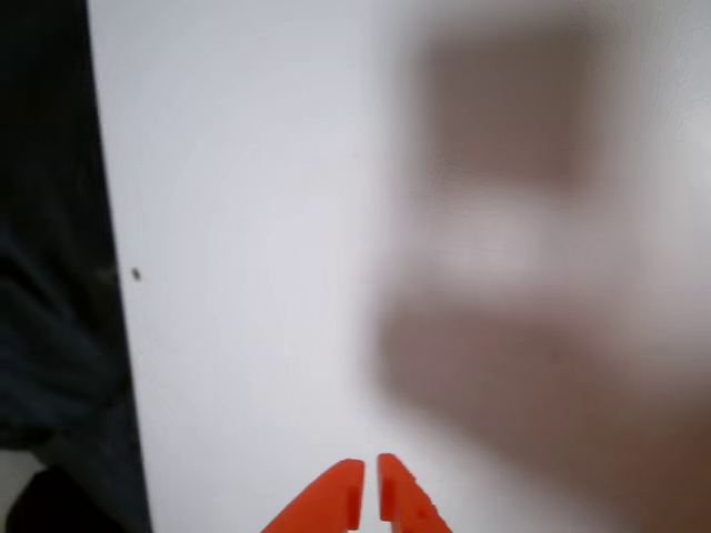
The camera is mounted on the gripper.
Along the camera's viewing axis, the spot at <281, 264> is 6.8 in out.
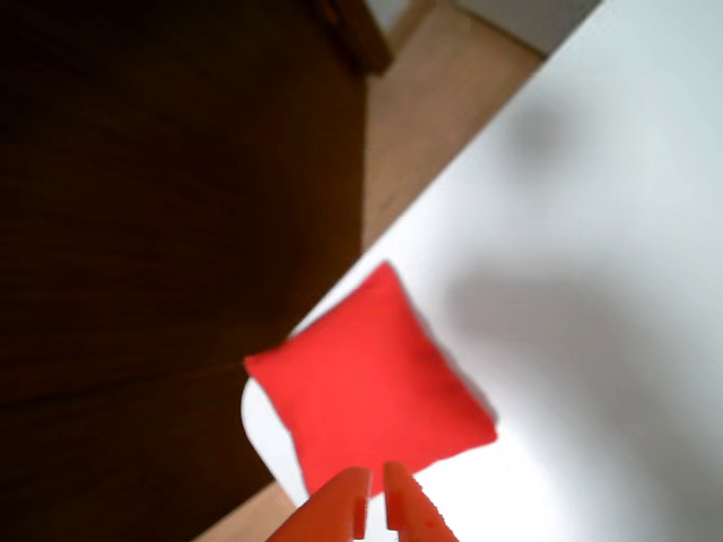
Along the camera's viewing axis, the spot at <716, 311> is 6.6 in out.
